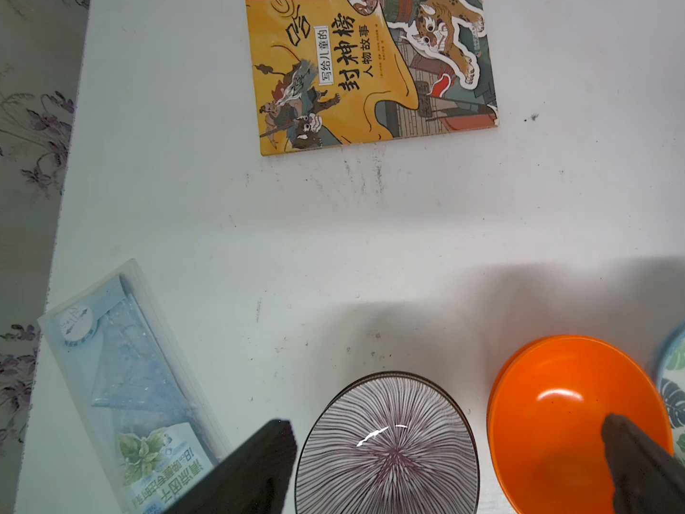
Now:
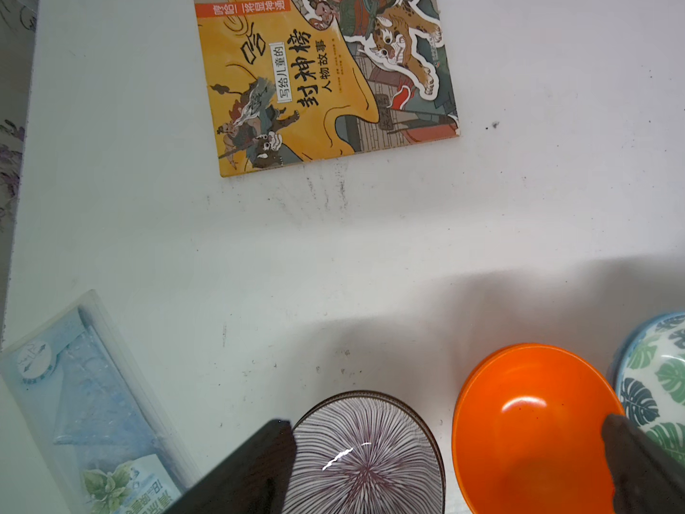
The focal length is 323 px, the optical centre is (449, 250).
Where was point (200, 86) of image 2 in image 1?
[245, 65]
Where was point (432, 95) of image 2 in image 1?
[472, 84]
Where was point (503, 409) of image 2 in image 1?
[537, 401]
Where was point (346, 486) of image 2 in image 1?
[375, 466]
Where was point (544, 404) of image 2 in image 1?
[579, 398]
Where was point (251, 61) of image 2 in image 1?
[295, 42]
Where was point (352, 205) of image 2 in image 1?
[388, 189]
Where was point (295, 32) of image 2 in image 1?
[340, 16]
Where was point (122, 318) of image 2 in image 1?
[160, 288]
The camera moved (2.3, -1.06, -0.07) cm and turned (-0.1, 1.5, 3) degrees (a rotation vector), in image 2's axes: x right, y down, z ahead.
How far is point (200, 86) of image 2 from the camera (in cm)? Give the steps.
In image 1: (245, 65)
Lens distortion: small, but non-square pixels can throw off triangulation
Depth by eye ≈ 31.9 cm
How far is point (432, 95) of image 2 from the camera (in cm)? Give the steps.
In image 1: (472, 84)
Lens distortion: small, but non-square pixels can throw off triangulation
Depth by eye ≈ 31.7 cm
